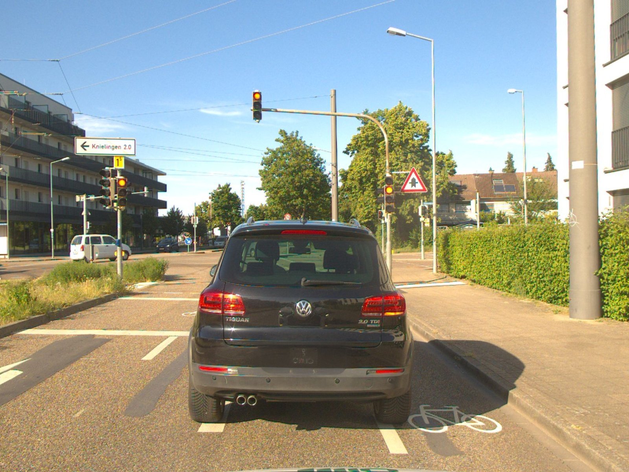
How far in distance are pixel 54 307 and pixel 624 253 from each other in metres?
10.1

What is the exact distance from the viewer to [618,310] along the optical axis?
10739mm

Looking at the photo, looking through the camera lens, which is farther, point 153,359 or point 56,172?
point 56,172

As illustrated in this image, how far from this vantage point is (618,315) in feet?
35.2

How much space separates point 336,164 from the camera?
5175 cm

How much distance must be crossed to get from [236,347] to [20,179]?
61028 mm

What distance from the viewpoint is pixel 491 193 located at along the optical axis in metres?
72.4

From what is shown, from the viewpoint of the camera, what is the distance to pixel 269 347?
4552mm

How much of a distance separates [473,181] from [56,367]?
72.3 metres

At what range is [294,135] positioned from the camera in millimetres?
69653

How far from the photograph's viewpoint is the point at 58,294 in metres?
13.5

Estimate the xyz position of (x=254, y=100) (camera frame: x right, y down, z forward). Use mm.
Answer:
(-1814, -3940, 19318)

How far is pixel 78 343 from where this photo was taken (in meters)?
9.06

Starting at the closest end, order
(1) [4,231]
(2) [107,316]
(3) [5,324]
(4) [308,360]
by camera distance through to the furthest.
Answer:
1. (4) [308,360]
2. (3) [5,324]
3. (2) [107,316]
4. (1) [4,231]

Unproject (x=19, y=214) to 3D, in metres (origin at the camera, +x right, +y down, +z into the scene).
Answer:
(-27.37, -1.94, 58.91)

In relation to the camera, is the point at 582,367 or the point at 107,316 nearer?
the point at 582,367

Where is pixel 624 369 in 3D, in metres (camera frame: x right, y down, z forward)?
(3.30, 1.36, 6.76)

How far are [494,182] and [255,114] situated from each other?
2372 inches

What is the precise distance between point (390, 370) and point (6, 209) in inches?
2461

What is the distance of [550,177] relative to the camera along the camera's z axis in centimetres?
7436

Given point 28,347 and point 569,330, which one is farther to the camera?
point 569,330

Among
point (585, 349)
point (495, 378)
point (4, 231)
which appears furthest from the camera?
point (4, 231)

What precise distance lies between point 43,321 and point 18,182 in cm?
5320
